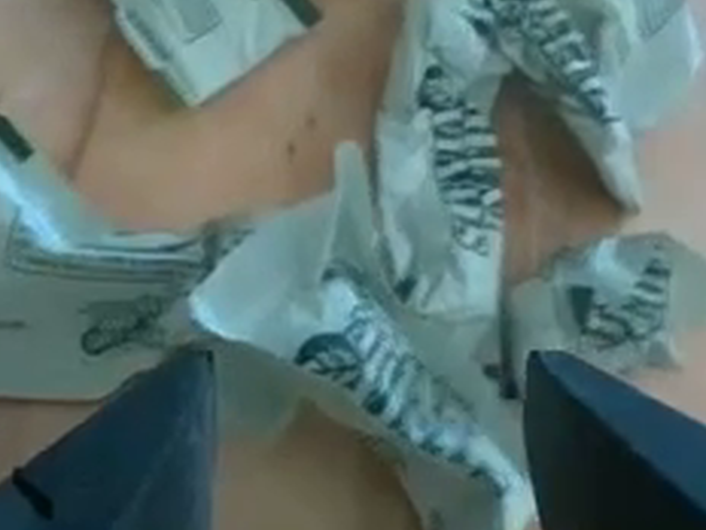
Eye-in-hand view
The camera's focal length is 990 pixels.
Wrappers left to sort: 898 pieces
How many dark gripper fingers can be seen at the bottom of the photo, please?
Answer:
Two gripper fingers.
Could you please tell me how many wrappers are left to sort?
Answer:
898 pieces.
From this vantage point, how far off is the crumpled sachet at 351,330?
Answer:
Looks like 121 mm.
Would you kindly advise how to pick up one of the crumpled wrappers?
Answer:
Pinch a raised fold gently between the gripper's fingers and lift slowly, as the wrapper is thin and flexible.
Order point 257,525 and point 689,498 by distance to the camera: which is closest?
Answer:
That's point 689,498.
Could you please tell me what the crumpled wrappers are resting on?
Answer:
The crumpled wrappers are resting on a light brown surface.
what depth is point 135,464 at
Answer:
77 mm or so.
